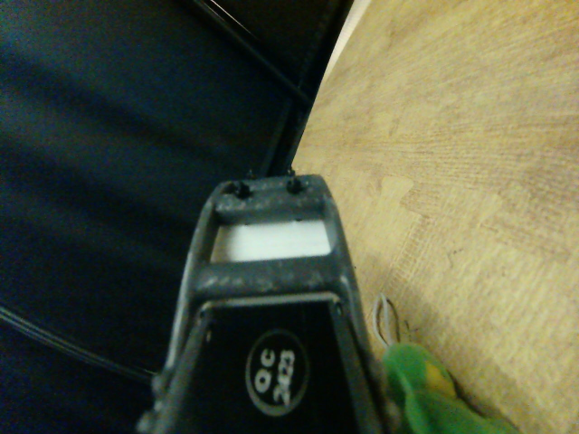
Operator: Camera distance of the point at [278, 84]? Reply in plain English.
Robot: Around 78.2 centimeters.
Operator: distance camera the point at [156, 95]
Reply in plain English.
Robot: Its depth is about 71.2 centimeters.
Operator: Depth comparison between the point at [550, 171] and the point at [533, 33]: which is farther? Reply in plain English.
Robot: The point at [533, 33], by depth.
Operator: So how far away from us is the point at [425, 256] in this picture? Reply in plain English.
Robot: The camera is 16.1 centimeters from the point at [425, 256].
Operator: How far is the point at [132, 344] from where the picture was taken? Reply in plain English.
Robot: Depth: 70.8 centimeters.
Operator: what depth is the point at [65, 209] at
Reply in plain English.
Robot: Depth: 68.0 centimeters.
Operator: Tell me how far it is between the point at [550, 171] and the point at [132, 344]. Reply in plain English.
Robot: I get 84.1 centimeters.
